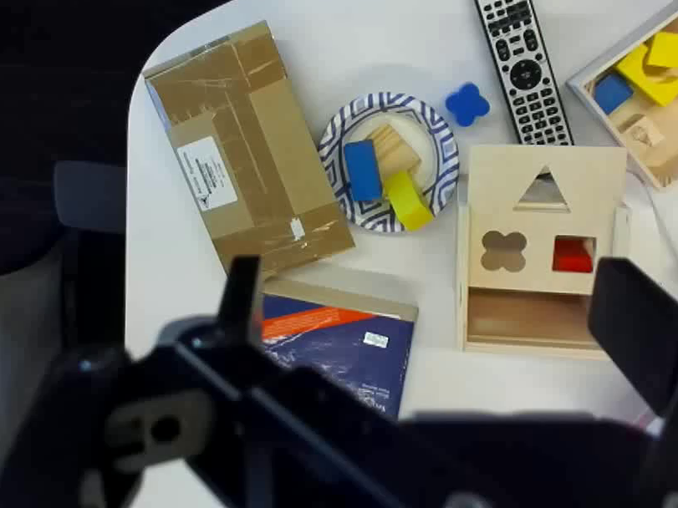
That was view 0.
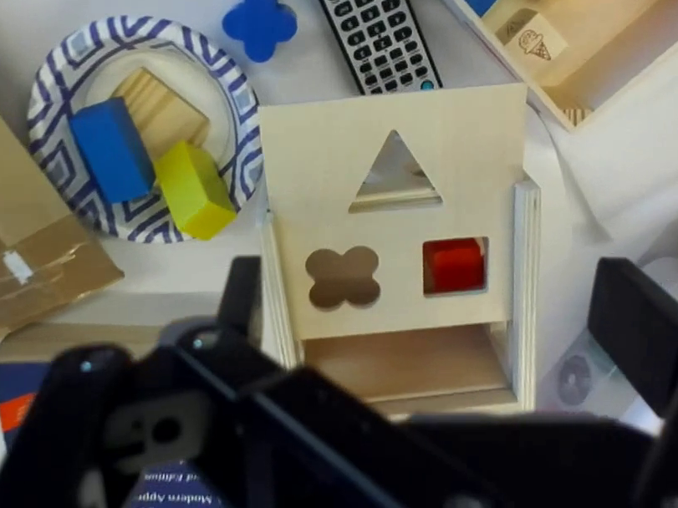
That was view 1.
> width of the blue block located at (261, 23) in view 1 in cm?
approximately 3 centimeters
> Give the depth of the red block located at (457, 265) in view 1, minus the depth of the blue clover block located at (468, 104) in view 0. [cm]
-28 centimeters
